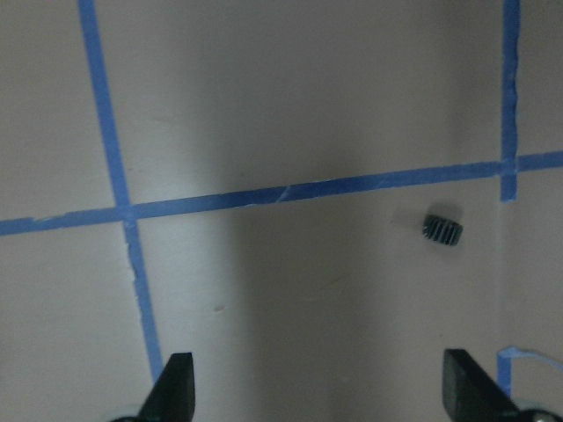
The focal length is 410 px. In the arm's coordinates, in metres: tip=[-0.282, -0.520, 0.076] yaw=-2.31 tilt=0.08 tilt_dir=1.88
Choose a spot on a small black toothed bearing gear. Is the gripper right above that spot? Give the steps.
Small black toothed bearing gear: at (442, 229)
Spot straight below the gripper: (310, 269)
Offset right in the picture ~ 0.082 m
Offset up in the picture ~ 0.027 m
Picture right, in the arm's axes = (cos(yaw), sin(yaw)) = (cos(-2.31), sin(-2.31)) = (-0.674, -0.739)
Picture up, in the arm's axes = (-sin(yaw), cos(yaw)) = (0.739, -0.674)
Move = offset right * picture right + offset up * picture up = 0.082 * (-0.674, -0.739) + 0.027 * (0.739, -0.674) = (-0.035, -0.079) m
Goal = tip + move = (-0.282, -0.520) + (-0.035, -0.079) = (-0.317, -0.599) m
Distance to move = sqrt((-0.035)**2 + (-0.079)**2) = 0.086 m
Lined up (within 0.02 m)? 0.086 >= 0.02, so no
